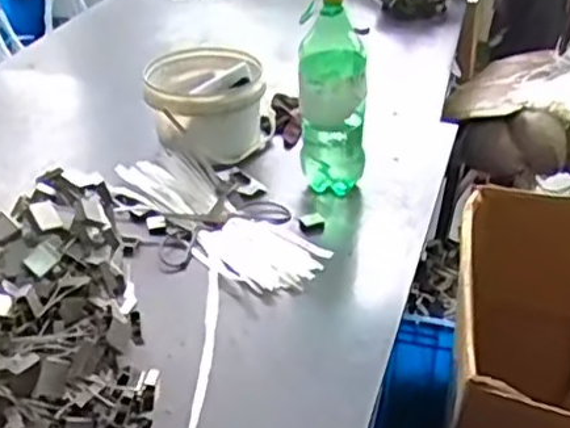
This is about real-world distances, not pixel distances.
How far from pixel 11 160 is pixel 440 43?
48.44 inches

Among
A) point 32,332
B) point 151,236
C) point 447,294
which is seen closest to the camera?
point 32,332

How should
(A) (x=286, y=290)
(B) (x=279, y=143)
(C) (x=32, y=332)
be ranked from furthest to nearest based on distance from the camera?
(B) (x=279, y=143), (A) (x=286, y=290), (C) (x=32, y=332)

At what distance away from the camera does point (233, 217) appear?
119.3cm

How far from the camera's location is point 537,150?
71.58 inches

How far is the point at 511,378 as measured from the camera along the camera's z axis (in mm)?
1379

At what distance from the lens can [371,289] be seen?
109.4cm

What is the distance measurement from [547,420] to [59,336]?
51.8cm

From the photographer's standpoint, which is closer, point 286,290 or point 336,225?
point 286,290

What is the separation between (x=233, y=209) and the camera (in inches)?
48.21

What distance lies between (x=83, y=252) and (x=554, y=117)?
1.316 meters

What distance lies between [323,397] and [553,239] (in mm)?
534

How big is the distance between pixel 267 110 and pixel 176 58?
0.668 ft

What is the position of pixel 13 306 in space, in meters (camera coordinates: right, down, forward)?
(-0.239, 0.082, 0.695)

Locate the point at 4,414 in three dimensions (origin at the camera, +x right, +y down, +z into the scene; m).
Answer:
(-0.244, 0.175, 0.688)

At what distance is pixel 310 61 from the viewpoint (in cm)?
119.5

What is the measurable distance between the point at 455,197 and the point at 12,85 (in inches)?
44.12

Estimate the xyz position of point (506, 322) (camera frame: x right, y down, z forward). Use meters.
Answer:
(0.381, 0.187, 1.322)

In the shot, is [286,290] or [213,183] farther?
[213,183]

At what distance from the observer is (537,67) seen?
210.4 cm

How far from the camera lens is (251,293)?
104.2cm

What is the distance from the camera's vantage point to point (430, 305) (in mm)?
1623

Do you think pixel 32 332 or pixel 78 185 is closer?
pixel 32 332
